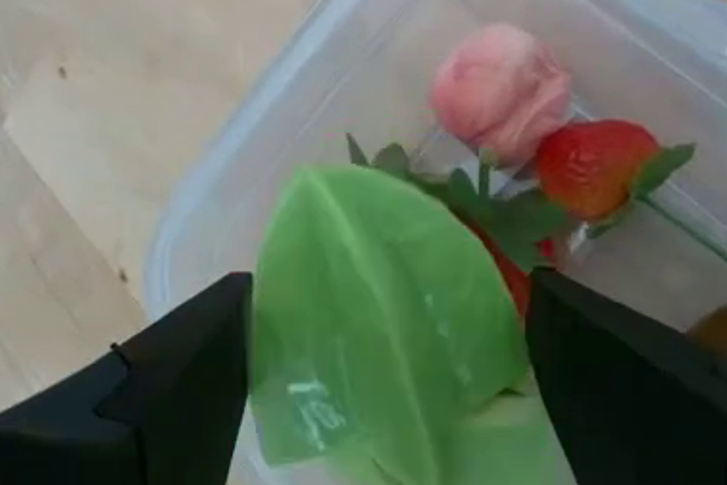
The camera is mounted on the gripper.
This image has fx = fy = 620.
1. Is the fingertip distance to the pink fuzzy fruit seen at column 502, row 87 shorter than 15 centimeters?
Yes
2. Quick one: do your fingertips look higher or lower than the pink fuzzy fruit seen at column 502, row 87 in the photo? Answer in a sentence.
The fingertips are lower in the photo.
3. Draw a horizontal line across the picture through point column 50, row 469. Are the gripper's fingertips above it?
Yes.
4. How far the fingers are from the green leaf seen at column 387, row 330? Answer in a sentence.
The green leaf seen at column 387, row 330 is located 0.7 inches from the end effector's fingertips.
